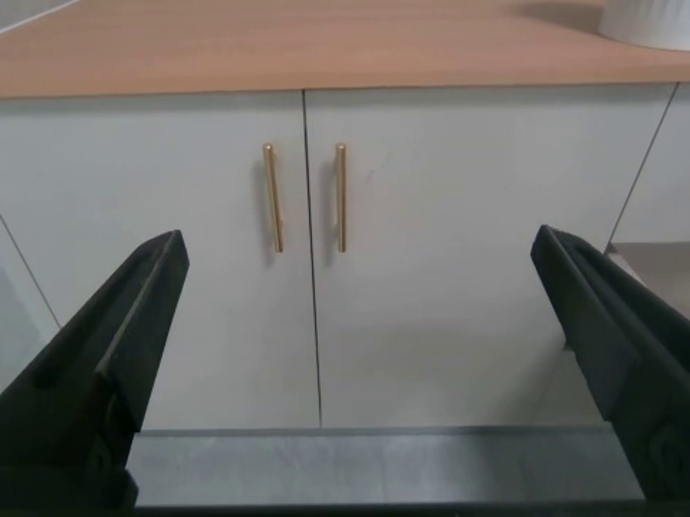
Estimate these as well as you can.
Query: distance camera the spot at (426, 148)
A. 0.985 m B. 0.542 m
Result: B. 0.542 m
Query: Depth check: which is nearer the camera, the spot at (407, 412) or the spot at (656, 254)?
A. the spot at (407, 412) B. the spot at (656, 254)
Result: B. the spot at (656, 254)
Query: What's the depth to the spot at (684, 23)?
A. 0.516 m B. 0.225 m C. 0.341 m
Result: A. 0.516 m
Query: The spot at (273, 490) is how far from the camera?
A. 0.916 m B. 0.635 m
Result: A. 0.916 m
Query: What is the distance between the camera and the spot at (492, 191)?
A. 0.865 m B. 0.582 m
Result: B. 0.582 m
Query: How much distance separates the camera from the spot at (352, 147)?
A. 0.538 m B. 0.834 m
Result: A. 0.538 m
